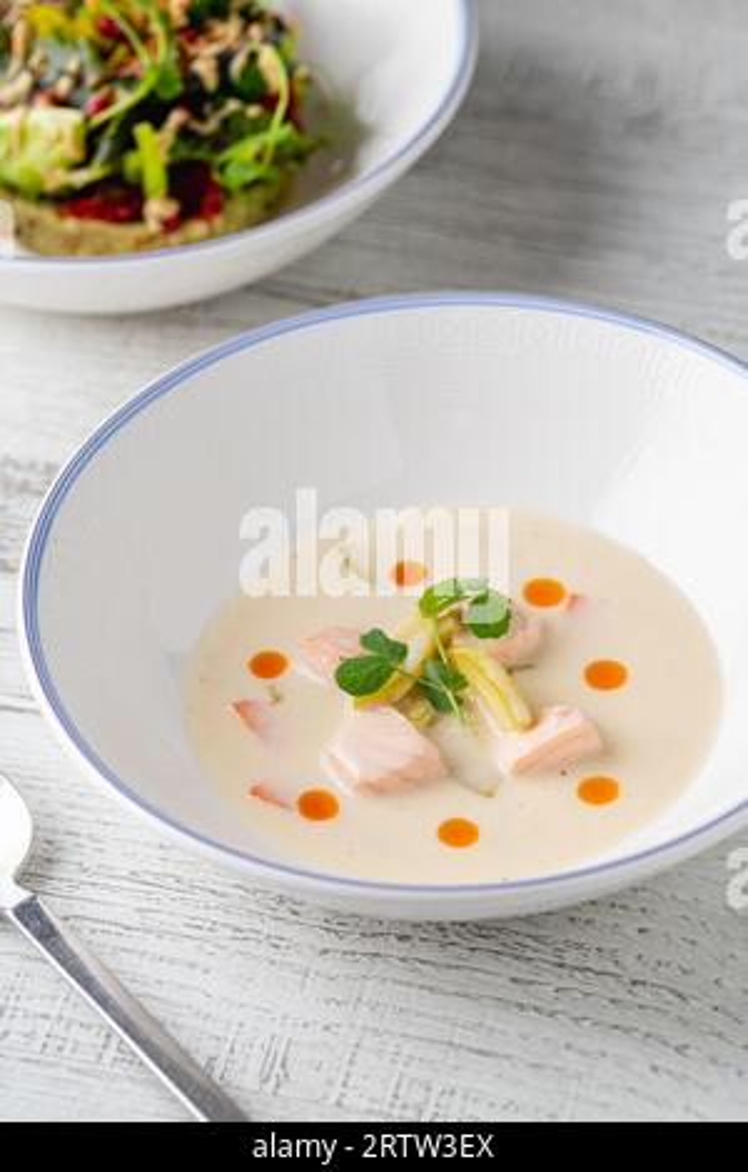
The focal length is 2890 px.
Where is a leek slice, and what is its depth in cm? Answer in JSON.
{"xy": [494, 686], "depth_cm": 87.1}
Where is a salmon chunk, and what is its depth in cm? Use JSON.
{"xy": [382, 754], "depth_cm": 84.9}
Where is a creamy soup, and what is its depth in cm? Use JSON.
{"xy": [467, 731], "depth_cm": 86.7}
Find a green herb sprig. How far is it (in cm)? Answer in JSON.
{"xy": [472, 602], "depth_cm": 89.2}
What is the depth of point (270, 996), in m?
0.821
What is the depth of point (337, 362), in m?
0.975
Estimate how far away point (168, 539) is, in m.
0.936
